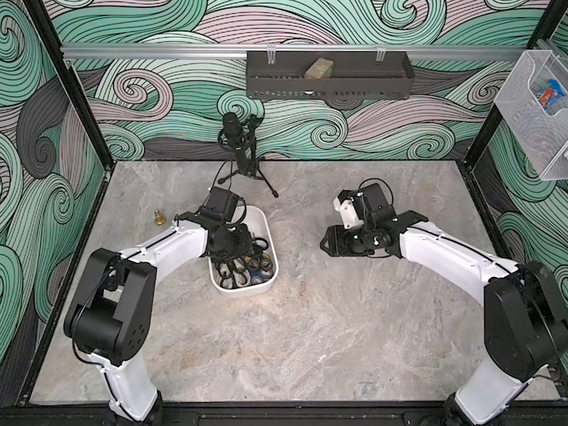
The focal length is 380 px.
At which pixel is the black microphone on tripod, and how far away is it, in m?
(238, 132), 0.982 m
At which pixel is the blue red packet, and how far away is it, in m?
(552, 91), 0.850 m
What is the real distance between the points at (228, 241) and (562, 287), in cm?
78.5
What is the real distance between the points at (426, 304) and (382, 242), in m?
0.362
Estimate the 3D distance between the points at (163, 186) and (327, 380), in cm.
71.8
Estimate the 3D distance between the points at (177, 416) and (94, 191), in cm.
73.5
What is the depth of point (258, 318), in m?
0.902
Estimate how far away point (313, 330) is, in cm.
88.7
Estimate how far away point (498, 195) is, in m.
1.137
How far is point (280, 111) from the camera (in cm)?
113.8
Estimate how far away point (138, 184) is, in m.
1.182
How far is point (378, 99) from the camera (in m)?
1.117
